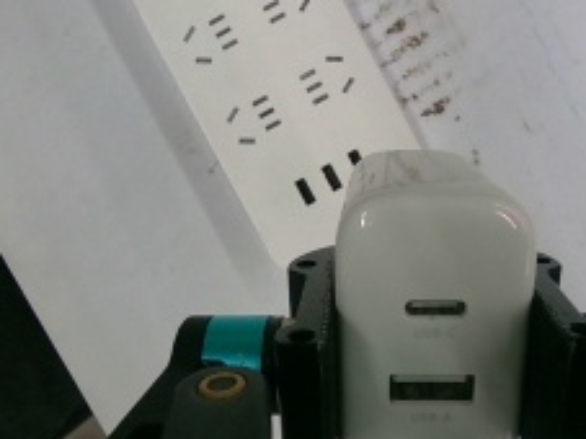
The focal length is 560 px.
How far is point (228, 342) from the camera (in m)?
0.09
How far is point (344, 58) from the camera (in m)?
0.26
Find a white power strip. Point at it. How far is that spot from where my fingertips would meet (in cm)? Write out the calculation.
Where the fingertips would meet: pixel (404, 295), depth ≈ 11.2 cm
White power strip: pixel (254, 29), depth ≈ 25.6 cm
Ahead = object depth - fingertip depth = 25.6 - 11.2 = 14.4 cm
Right of the fingertips ≈ -5.8 cm
Down from the fingertips ≈ -11.3 cm
Distance = √(ahead² + right² + down²) = √(14.4² + (-5.8)² + (-11.3)²) = 19.2 cm
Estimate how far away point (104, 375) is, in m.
0.30
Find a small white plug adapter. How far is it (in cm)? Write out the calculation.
Location: (434, 244)
Opposite edges: (339, 320), (527, 320)
Size in the image = 527 - 339 = 188 px
True size ≈ 3.0 cm
Distance = focal length · true size / size in the image = 560 · 3.0 / 188 = 8.9 cm
